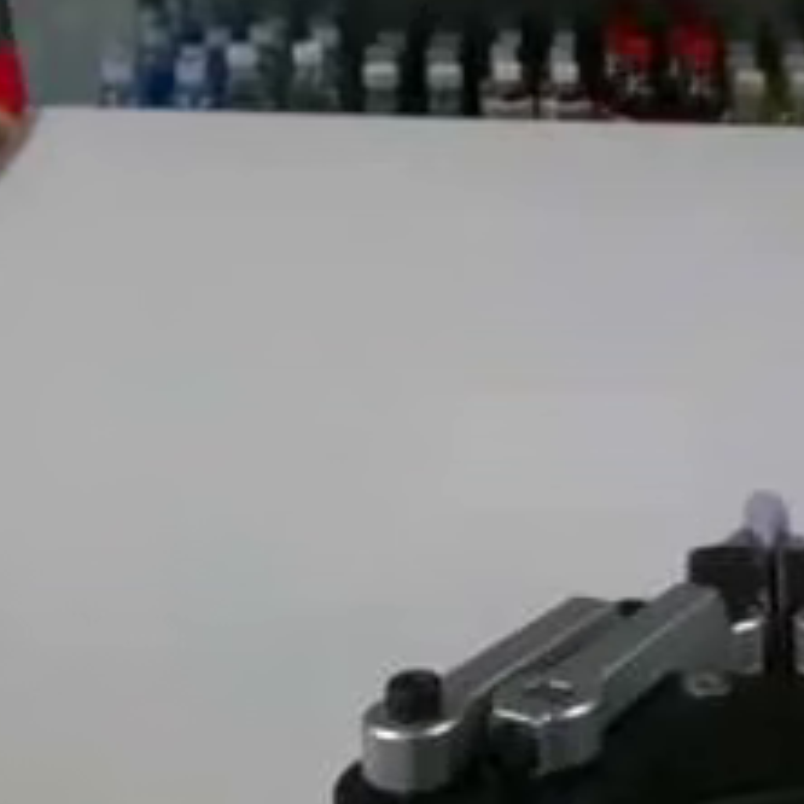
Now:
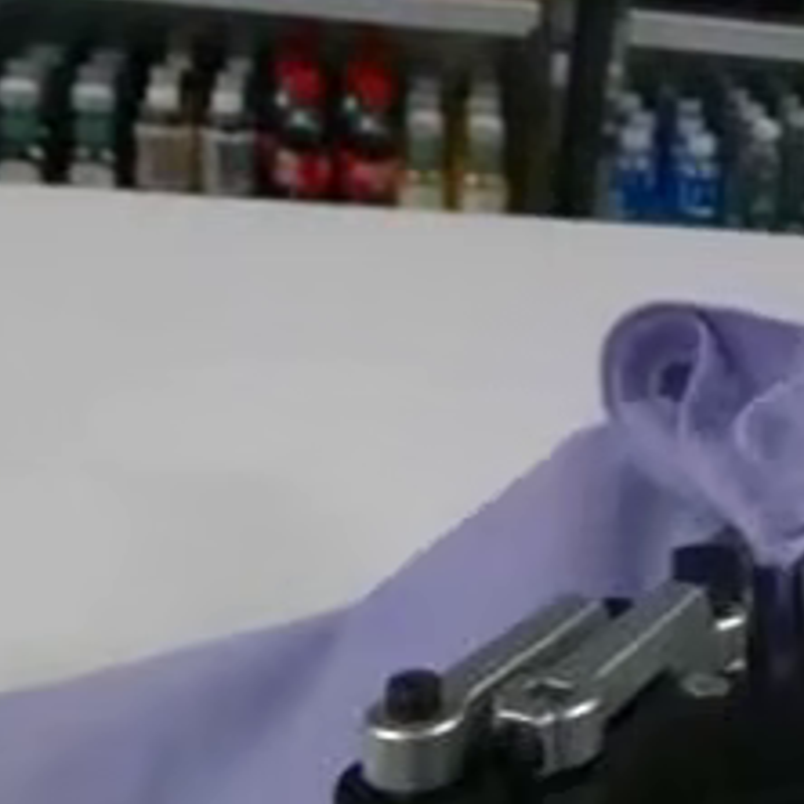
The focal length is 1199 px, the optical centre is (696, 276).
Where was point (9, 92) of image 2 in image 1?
[372, 75]
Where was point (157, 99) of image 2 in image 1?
[502, 73]
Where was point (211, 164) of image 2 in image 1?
hidden
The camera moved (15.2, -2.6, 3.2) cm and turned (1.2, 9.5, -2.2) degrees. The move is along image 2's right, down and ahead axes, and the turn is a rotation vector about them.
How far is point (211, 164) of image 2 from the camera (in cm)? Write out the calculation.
Same point in image 1: hidden, so can't triangulate
Depth by eye ≈ 135.4 cm
